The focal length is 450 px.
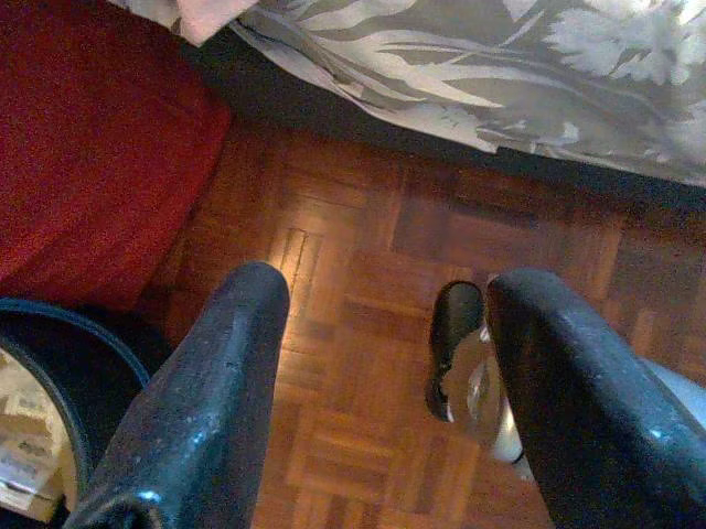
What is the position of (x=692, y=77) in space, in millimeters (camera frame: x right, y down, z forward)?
(228, -125, 293)

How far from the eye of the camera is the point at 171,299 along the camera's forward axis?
66.4 cm

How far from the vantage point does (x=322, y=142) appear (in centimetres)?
65.3

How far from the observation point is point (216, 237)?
2.168 feet

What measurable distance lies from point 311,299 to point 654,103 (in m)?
0.474

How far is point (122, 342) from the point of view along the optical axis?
458mm

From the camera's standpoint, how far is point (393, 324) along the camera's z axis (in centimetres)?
66.0

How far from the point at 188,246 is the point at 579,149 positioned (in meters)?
0.528

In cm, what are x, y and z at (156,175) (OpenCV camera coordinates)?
(-23.5, -10.7, 53.4)

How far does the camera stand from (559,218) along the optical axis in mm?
651

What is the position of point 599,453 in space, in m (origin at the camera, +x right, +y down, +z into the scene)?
(0.034, 0.026, 0.061)

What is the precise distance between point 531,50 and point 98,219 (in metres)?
0.447

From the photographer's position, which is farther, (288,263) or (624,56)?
(288,263)

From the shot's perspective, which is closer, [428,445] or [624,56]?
[624,56]

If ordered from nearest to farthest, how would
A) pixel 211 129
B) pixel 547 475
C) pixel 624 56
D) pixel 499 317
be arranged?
pixel 547 475 < pixel 499 317 < pixel 624 56 < pixel 211 129

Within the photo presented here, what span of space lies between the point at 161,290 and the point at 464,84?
20.39 inches

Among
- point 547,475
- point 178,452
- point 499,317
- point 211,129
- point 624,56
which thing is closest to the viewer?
point 178,452

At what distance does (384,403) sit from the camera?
0.665 metres

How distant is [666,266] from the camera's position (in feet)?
2.144

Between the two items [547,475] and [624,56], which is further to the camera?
[624,56]

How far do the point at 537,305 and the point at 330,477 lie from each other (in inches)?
26.55

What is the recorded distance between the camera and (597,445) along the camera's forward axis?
61mm

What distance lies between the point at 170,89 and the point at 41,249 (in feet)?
0.713
